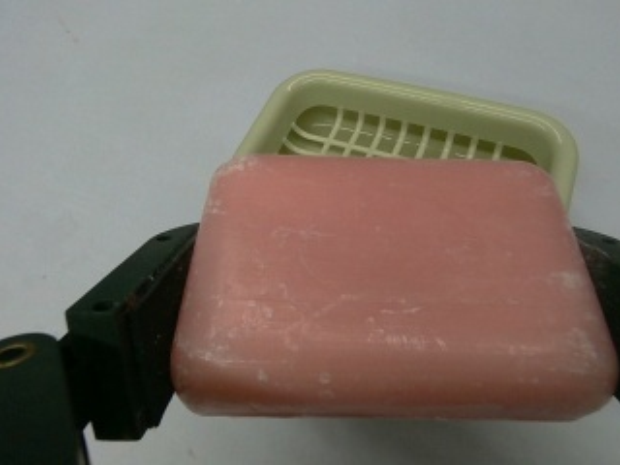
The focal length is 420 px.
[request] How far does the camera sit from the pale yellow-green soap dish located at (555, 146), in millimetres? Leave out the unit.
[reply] 143
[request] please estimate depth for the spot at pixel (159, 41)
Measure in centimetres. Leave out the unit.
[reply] 26.3
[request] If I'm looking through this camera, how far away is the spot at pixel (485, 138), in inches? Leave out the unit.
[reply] 6.3
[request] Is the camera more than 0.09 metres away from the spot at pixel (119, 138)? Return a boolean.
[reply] true
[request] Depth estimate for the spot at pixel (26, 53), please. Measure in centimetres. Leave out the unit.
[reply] 28.1
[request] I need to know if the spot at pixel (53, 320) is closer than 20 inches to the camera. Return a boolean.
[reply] true
